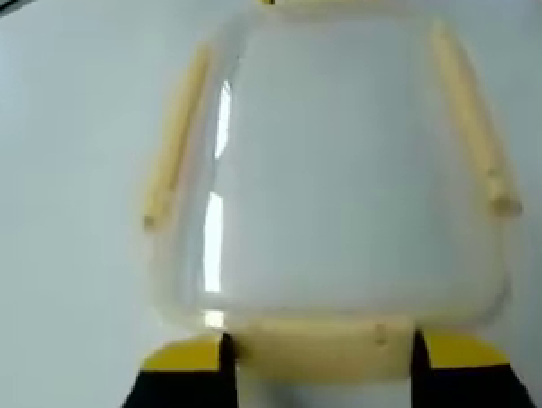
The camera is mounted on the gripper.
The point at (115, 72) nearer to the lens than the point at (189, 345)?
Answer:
No
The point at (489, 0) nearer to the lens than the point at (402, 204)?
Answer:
No
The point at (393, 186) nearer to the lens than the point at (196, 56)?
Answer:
Yes
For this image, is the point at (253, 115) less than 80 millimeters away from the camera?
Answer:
No
